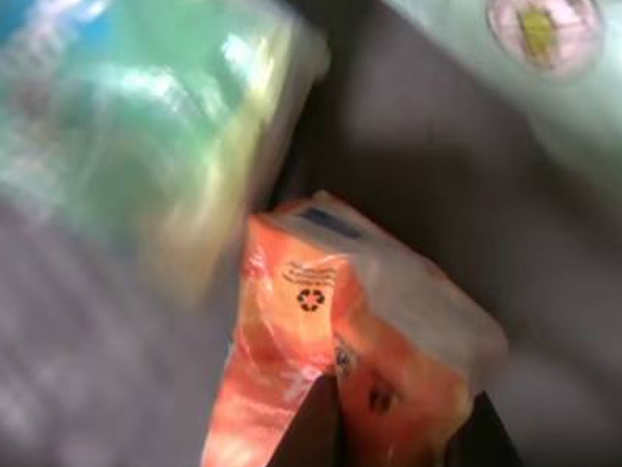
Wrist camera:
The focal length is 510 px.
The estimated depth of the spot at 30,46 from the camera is 82 mm.
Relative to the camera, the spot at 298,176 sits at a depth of 111 mm.
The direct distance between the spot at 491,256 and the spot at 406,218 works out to 20 mm.
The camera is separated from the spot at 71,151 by 87 mm.
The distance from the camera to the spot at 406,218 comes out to 109 mm.
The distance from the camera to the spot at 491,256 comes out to 108 mm.
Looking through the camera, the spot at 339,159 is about 108 mm away.
